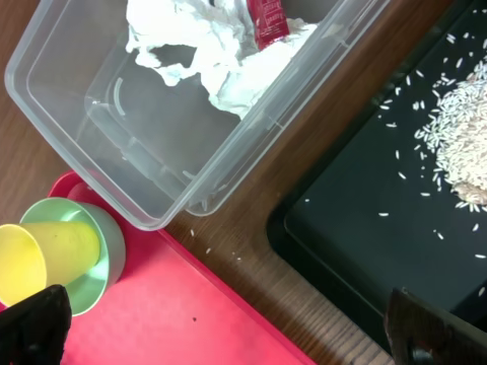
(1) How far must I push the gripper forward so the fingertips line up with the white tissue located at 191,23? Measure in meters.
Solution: About 0.212 m.
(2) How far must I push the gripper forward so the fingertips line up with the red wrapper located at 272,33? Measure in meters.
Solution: About 0.208 m.
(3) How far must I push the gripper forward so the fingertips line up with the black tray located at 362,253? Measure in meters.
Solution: About 0.158 m.
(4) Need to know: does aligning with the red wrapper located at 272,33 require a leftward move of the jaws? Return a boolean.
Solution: False
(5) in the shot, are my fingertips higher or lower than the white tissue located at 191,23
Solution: The fingertips are lower in the shot.
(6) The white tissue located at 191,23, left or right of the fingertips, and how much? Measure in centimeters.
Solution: Maybe 3.0 cm left.
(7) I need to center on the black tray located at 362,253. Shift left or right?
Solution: right
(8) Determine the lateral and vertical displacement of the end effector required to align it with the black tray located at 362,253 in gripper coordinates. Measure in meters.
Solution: Move 0.114 m right and 0.101 m down.
